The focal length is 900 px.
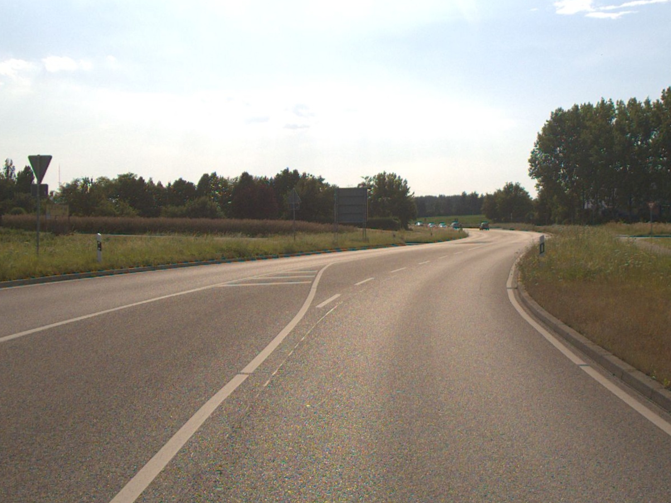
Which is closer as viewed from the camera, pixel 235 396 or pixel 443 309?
pixel 235 396

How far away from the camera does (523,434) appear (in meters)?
6.73

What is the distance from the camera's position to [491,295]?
1934 cm

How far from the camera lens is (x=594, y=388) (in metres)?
8.60

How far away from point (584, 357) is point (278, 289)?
10842 millimetres

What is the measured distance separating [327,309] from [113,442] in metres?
9.71

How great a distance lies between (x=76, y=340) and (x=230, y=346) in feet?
6.36

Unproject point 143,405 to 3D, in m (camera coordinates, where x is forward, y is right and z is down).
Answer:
(7.45, -1.57, 1.20)

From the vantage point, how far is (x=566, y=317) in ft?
43.9

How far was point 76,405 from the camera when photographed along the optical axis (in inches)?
293

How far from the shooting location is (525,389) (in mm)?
8546

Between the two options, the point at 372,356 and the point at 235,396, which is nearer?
the point at 235,396

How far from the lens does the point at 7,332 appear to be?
11838 millimetres

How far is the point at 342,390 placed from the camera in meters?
8.32

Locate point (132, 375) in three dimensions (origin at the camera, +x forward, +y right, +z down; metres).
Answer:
(8.89, -1.99, 1.15)

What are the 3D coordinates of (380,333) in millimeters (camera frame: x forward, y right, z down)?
(12535, 620, 1086)

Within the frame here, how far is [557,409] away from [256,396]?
2.58 meters

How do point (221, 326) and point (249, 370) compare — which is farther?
point (221, 326)

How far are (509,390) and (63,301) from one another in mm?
10737

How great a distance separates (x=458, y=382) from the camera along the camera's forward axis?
8.81 meters

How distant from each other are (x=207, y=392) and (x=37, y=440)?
6.69 ft

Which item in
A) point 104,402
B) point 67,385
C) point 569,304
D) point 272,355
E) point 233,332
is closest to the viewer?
point 104,402

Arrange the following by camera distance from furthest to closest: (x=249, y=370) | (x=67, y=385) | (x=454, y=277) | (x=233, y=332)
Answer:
(x=454, y=277) > (x=233, y=332) > (x=249, y=370) > (x=67, y=385)
